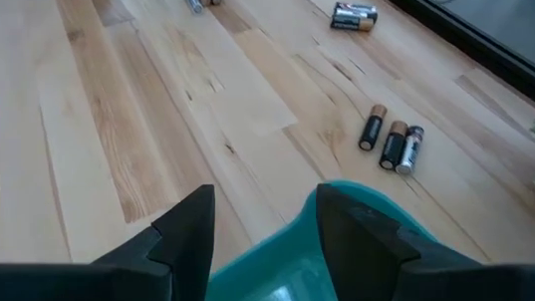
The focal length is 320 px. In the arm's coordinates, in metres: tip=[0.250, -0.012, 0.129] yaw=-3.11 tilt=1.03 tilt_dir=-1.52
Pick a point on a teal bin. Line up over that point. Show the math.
Teal bin: at (273, 287)
Spot straight below the gripper: (256, 295)
Gap right in the picture ≈ 0.011 m
Gap up in the picture ≈ 0.006 m
Picture right, in the arm's axes = (cos(yaw), sin(yaw)) = (cos(-3.11), sin(-3.11)) = (-1.000, -0.032)
Picture up, in the arm's axes = (-sin(yaw), cos(yaw)) = (0.032, -1.000)
Move = gap right × picture right + gap up × picture up = 0.011 × (-1.000, -0.032) + 0.006 × (0.032, -1.000) = (-0.011, -0.006) m
Target = tip + move = (0.250, -0.012) + (-0.011, -0.006) = (0.239, -0.018) m
Distance to move = √((-0.011)² + (-0.006)²) = 0.013 m
Lined up before the move (within 0.02 m)? 0.013 < 0.02, so yes
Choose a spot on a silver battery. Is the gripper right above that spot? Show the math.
Silver battery: at (195, 6)
Spot straight below the gripper: (256, 295)
Gap right in the picture ≈ -0.065 m
Gap up in the picture ≈ 0.333 m
Picture right, in the arm's axes = (cos(yaw), sin(yaw)) = (cos(-3.11), sin(-3.11)) = (-1.000, -0.032)
Picture up, in the arm's axes = (-sin(yaw), cos(yaw)) = (0.032, -1.000)
Move = gap right × picture right + gap up × picture up = -0.065 × (-1.000, -0.032) + 0.333 × (0.032, -1.000) = (0.076, -0.331) m
Target = tip + move = (0.250, -0.012) + (0.076, -0.331) = (0.326, -0.343) m
Distance to move = √(0.076² + (-0.331)²) = 0.340 m
Lined up (within 0.02 m)? 0.340 ≥ 0.02, so no
